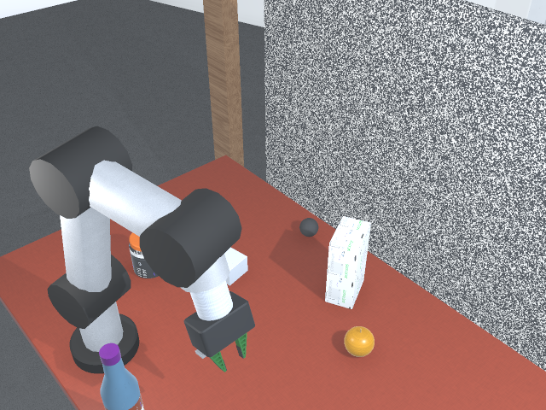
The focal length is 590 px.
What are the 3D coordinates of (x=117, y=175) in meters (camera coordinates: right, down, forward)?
(-0.223, -0.042, 0.847)

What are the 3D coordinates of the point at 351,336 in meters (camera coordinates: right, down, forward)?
(0.153, 0.256, 1.149)

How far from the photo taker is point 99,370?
1.133 m

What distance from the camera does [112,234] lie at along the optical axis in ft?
4.821

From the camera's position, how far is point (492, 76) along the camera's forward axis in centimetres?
115.3

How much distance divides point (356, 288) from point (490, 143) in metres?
0.412

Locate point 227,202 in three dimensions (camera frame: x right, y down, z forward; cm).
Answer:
(-6.5, -0.3, 84.2)

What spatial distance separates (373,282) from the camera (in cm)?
133.4

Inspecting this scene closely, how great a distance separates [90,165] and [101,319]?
366 millimetres

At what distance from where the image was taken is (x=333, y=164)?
164.9 centimetres

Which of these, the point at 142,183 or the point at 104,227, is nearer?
the point at 142,183

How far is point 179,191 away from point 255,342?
1.841 ft

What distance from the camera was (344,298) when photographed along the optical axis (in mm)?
1259

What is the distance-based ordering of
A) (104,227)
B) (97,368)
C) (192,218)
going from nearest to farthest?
(192,218) < (104,227) < (97,368)

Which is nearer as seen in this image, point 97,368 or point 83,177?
point 83,177

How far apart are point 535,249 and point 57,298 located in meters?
0.963

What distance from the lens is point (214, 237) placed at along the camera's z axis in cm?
81.1

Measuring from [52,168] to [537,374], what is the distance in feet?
3.136

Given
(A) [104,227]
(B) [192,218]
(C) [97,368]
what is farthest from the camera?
(C) [97,368]

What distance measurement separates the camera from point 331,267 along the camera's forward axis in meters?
1.221

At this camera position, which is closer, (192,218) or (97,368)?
(192,218)

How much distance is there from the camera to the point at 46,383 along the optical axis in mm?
2123

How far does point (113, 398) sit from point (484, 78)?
0.905 m
